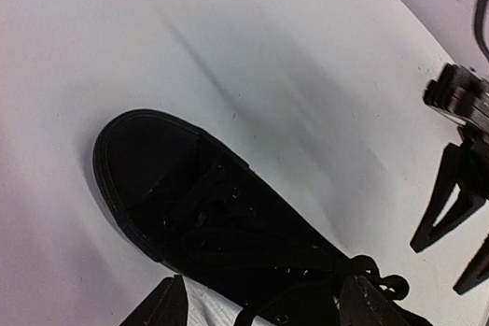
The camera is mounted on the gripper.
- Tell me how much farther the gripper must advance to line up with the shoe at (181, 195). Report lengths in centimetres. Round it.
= 7
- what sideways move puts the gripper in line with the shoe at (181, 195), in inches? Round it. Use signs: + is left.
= 2
